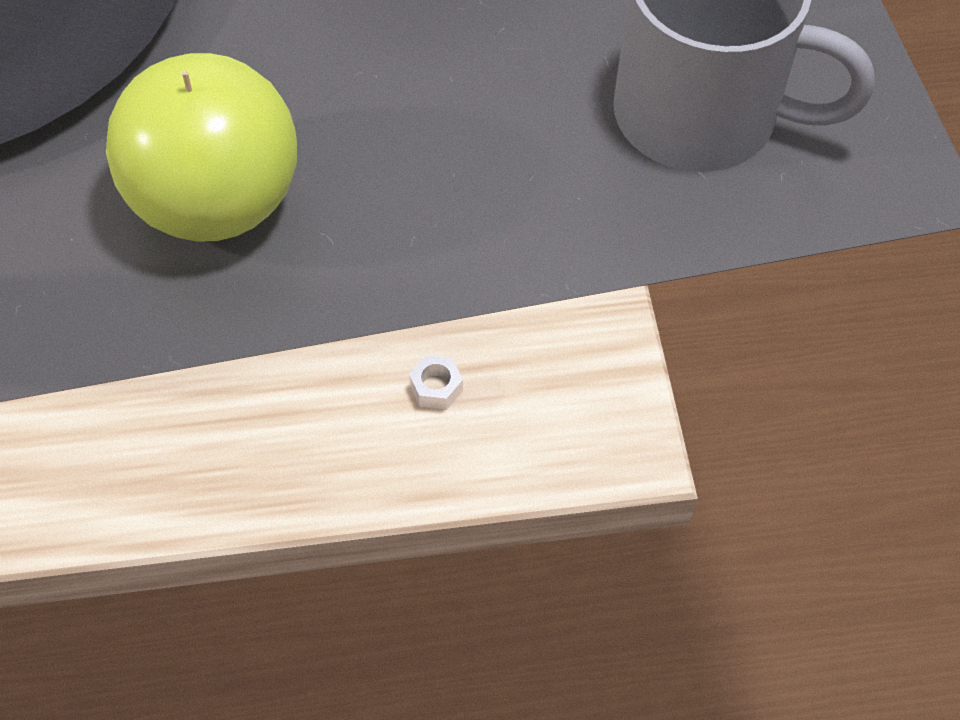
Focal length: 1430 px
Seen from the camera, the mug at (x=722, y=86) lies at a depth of 23.8 in.
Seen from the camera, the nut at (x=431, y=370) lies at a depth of 23.4 in.
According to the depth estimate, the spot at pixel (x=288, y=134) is 23.6 in from the camera.
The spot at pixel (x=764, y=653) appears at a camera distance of 57.9 in.
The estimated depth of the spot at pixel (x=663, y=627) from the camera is 58.4 in.
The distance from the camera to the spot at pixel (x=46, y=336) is 23.8 in.
